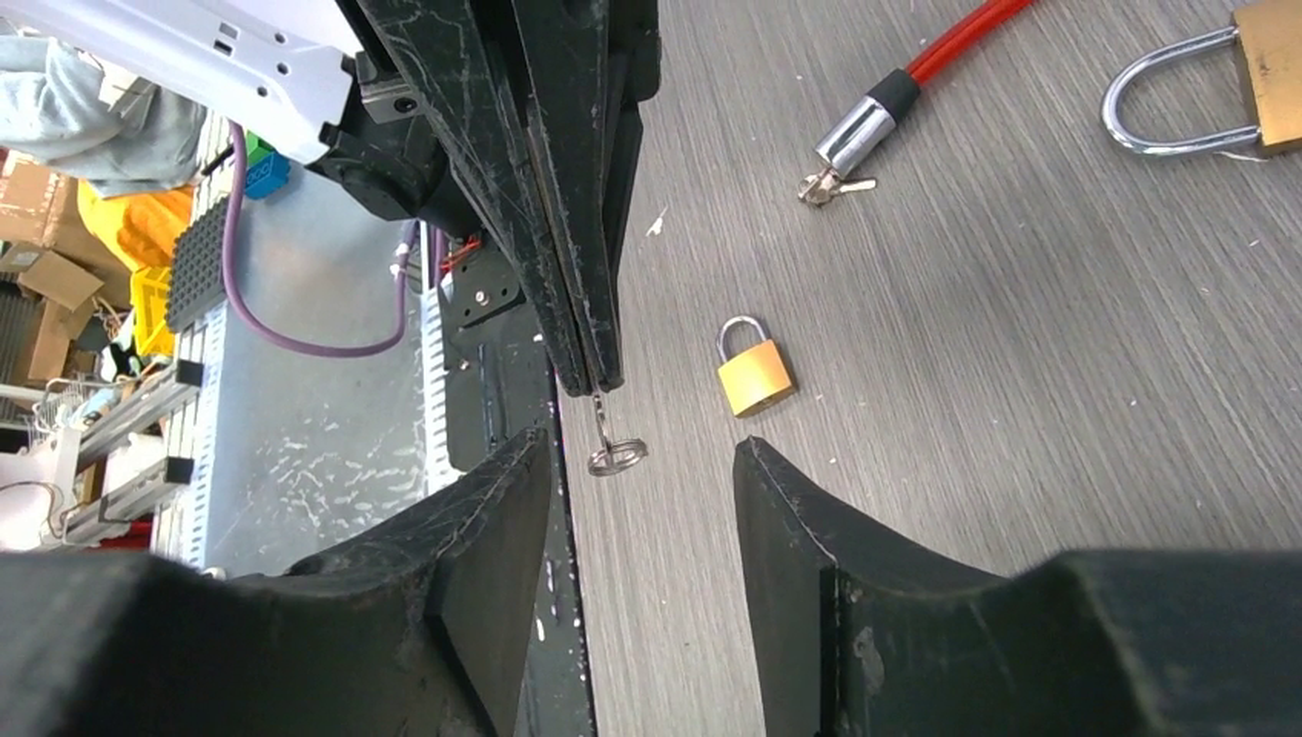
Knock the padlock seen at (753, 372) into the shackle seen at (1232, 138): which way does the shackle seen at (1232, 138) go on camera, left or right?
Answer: right
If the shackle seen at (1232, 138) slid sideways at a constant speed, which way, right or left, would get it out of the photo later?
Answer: left
